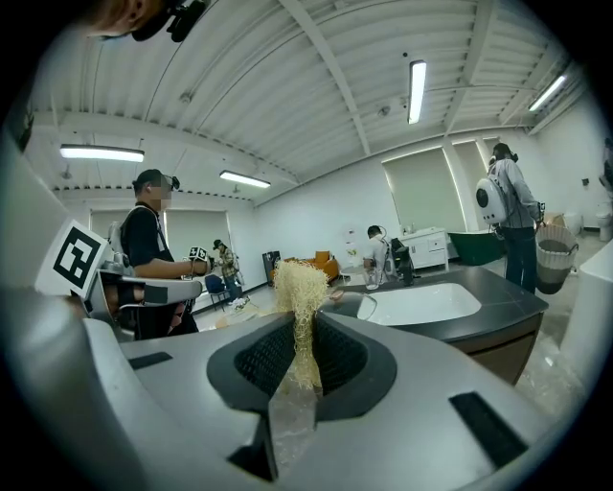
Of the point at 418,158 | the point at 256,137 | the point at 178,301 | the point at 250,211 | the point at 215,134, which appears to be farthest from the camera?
the point at 250,211

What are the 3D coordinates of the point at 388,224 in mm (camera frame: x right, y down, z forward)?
(1777, -380, 2898)

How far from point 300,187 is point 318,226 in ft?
3.978

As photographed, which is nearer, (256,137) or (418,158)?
(256,137)

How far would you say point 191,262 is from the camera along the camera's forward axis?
0.596m

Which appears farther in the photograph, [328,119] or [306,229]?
[306,229]

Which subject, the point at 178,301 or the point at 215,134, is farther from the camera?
the point at 215,134

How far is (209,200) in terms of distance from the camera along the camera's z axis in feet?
11.142

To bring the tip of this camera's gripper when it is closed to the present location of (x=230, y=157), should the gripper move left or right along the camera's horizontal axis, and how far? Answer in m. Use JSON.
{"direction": "left", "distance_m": 1.235}

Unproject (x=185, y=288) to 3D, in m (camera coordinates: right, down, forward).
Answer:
(-0.144, 0.055, 0.139)

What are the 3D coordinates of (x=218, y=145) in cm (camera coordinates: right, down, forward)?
(-135.2, -149.4, 178.5)

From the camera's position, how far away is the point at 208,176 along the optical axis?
2569mm

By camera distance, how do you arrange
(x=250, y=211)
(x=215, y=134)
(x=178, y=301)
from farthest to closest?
(x=250, y=211)
(x=215, y=134)
(x=178, y=301)

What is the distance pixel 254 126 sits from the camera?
1688mm

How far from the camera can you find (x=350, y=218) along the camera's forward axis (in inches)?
129.47

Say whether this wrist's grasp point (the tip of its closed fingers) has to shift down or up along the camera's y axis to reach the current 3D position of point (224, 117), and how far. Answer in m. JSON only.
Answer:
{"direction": "up", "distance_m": 1.665}

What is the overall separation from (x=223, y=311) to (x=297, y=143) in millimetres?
3635

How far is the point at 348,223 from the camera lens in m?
3.319

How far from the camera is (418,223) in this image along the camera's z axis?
262.3cm

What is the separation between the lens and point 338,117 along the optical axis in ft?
5.957

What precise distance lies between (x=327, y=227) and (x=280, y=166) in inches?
71.59

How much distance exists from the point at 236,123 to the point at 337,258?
3.317 m

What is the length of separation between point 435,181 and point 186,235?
19.101 feet

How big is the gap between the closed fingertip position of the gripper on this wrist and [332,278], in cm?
324.9

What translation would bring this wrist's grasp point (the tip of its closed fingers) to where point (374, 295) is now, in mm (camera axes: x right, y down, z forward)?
(324, 199, 518)

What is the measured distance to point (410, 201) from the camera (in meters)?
2.661

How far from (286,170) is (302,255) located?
2.238 m
